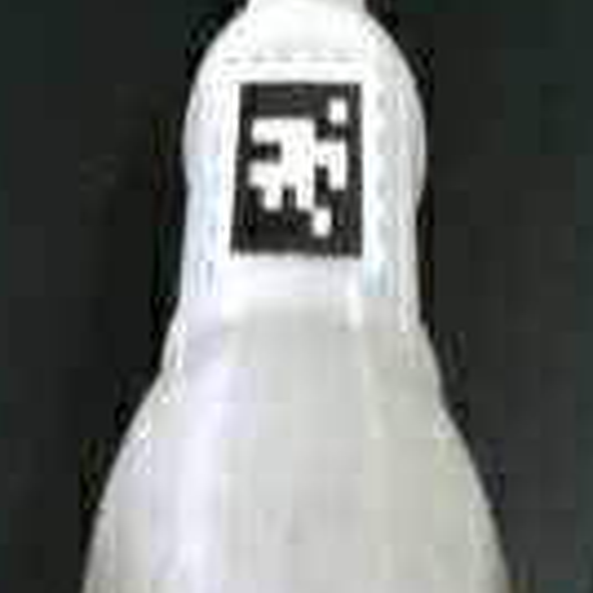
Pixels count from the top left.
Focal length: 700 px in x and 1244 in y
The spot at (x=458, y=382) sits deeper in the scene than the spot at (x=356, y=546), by 3.0 in.
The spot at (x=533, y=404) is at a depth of 6.1 in.
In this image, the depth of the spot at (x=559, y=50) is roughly 7.1 in.
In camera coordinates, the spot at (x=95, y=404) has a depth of 5.4 in.
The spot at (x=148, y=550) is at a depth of 3.2 in.
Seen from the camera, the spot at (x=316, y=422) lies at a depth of 3.2 in.
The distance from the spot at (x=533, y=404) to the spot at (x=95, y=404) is 3.6 in.
